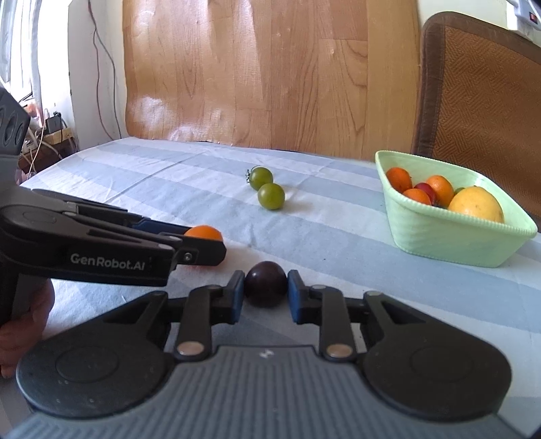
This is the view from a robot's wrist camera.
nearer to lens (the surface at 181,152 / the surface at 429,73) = The surface at 429,73
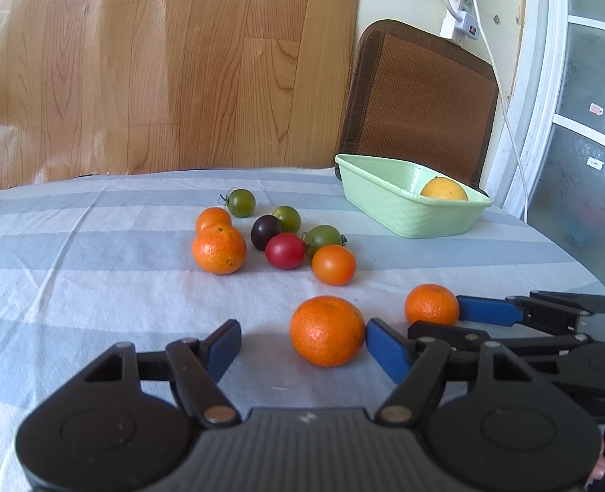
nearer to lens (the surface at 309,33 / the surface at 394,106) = The surface at 309,33
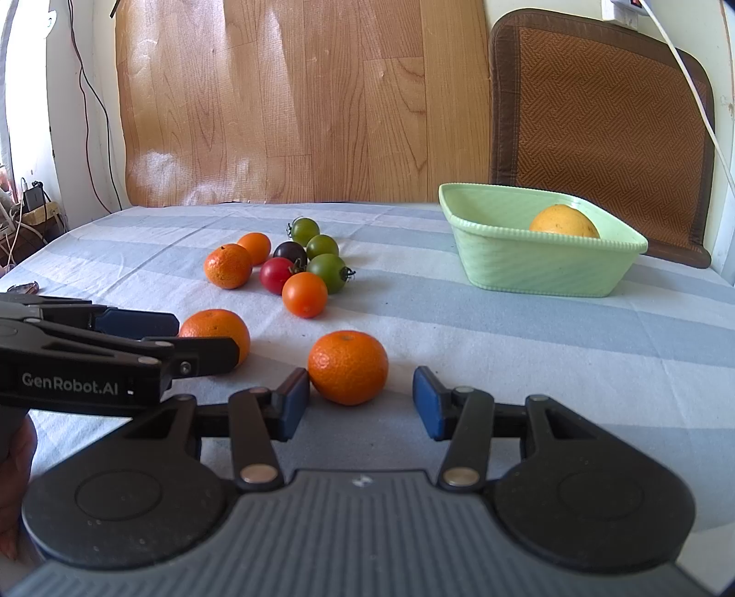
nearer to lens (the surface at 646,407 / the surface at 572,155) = The surface at 646,407
